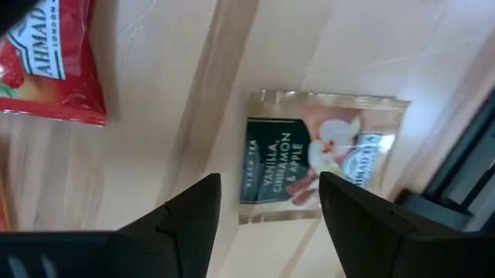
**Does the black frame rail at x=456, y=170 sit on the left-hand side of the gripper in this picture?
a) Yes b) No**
b)

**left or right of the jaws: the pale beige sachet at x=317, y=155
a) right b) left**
a)

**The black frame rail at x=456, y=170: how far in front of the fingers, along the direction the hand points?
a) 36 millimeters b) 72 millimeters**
a)

